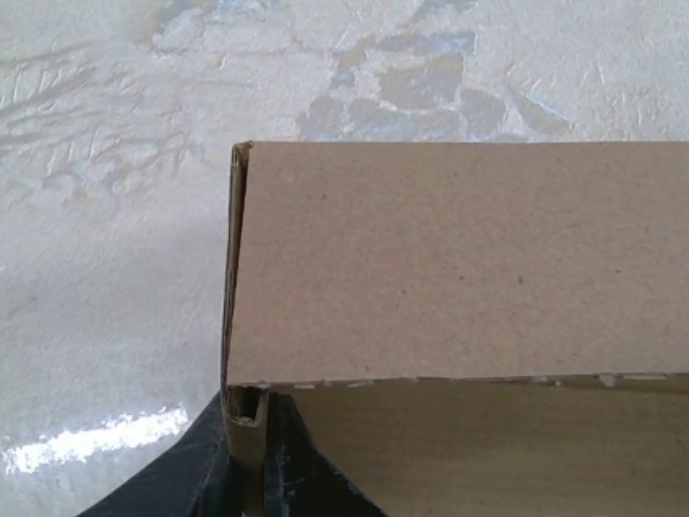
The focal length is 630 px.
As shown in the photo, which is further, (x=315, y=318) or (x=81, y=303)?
(x=81, y=303)

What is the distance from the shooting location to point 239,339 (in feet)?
0.29

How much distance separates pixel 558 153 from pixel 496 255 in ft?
0.09

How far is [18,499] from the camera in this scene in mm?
169

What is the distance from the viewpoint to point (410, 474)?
0.551 ft

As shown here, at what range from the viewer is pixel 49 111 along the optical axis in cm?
21.1

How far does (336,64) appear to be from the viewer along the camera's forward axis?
219mm

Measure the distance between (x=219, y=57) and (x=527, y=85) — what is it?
104 millimetres

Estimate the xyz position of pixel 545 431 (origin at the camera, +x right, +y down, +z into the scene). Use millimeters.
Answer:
(54, 47, 171)

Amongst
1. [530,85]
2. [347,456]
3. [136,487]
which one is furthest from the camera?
[530,85]

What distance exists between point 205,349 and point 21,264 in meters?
0.07

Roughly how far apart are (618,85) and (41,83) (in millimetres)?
195

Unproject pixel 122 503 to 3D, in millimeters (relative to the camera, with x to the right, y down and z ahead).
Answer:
(-30, 33, 80)

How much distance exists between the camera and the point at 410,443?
168 mm

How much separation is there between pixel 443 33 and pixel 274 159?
13.7 centimetres

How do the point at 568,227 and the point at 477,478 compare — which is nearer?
the point at 568,227

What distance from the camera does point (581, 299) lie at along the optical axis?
0.09 meters

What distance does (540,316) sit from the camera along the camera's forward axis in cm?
9.2

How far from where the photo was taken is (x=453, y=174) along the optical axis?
0.11m

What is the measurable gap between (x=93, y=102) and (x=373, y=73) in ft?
0.31

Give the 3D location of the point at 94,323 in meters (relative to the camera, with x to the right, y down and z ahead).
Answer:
(-0.077, 0.020, 0.187)

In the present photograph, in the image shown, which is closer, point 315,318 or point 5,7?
point 315,318

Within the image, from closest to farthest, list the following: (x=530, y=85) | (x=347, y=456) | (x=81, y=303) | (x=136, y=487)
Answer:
(x=136, y=487) → (x=347, y=456) → (x=81, y=303) → (x=530, y=85)
